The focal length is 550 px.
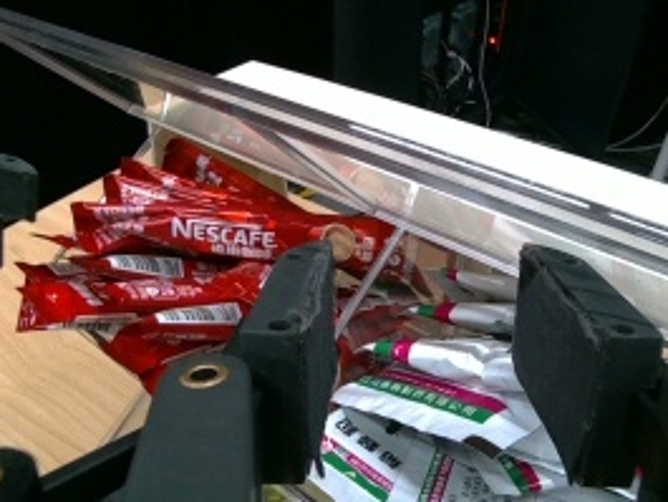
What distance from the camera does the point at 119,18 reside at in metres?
1.071

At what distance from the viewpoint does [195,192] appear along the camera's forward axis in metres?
0.232

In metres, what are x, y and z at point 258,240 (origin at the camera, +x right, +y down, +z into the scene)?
(-0.030, -0.004, 0.224)

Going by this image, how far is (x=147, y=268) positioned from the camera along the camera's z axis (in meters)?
0.222

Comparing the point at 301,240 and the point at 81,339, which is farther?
the point at 81,339

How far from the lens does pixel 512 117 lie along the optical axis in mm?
1862

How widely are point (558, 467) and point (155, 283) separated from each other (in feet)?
0.506

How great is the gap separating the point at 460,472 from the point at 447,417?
24 mm

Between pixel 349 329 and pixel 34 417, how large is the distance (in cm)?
34.5

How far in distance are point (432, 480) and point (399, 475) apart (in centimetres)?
1.0

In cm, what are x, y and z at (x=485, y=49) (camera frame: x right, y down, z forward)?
(48.4, -64.3, 172.8)

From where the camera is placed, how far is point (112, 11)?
1057mm

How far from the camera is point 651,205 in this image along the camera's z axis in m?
0.173

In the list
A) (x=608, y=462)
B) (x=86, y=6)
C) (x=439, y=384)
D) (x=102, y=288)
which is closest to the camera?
(x=608, y=462)

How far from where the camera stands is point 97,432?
0.416 metres

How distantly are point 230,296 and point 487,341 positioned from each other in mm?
100

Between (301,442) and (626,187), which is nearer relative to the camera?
(301,442)

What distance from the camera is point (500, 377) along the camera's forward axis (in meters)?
0.158

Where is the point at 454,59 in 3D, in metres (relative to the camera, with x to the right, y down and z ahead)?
(0.386, -0.607, 1.727)

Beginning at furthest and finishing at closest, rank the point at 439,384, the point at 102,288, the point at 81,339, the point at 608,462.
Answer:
the point at 81,339
the point at 102,288
the point at 439,384
the point at 608,462

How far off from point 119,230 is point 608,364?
19.7cm

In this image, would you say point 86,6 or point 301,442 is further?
point 86,6

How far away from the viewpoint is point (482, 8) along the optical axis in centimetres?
166.2
